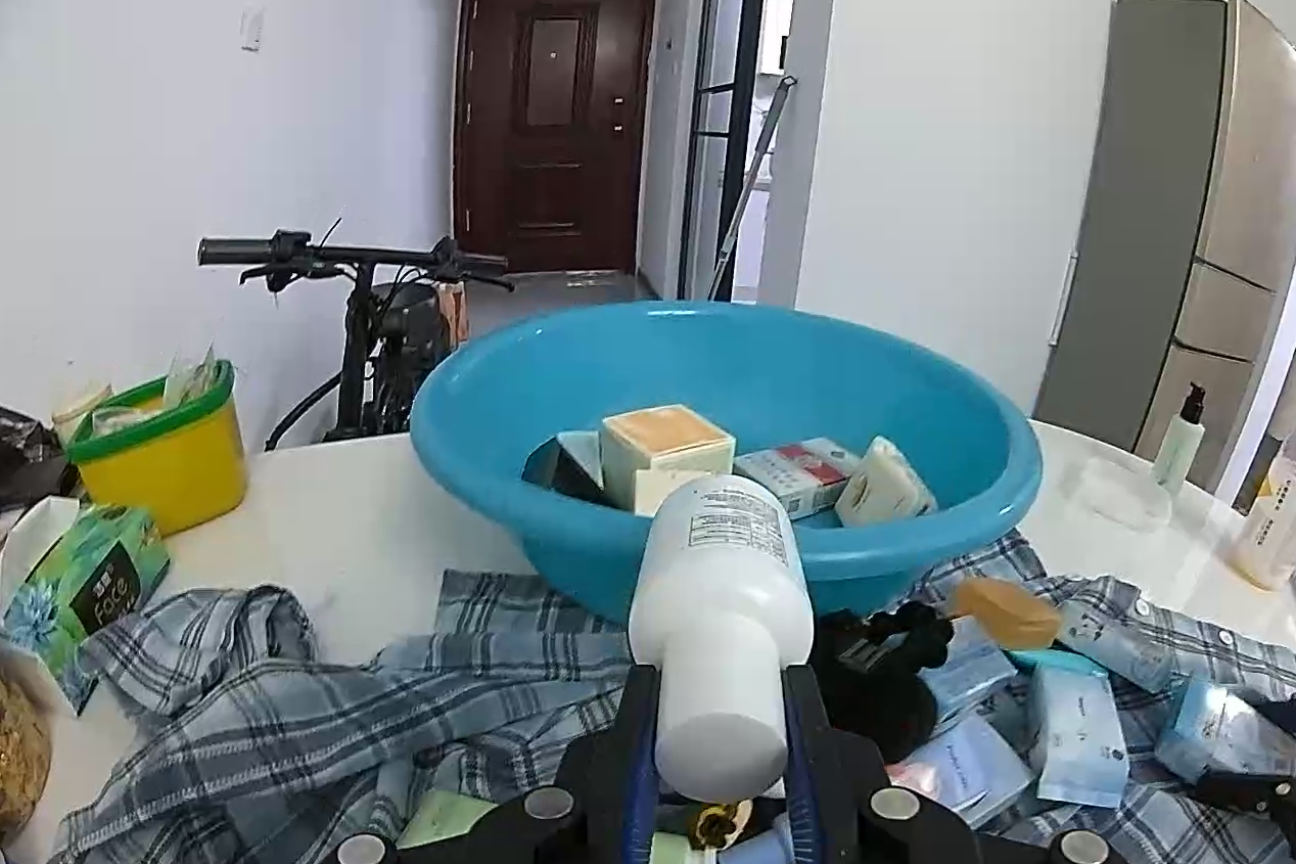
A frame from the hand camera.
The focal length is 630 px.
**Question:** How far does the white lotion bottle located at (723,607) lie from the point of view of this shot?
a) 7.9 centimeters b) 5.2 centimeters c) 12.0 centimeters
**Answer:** c

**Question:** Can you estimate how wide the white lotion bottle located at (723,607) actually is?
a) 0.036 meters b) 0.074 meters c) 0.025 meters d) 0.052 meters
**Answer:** a

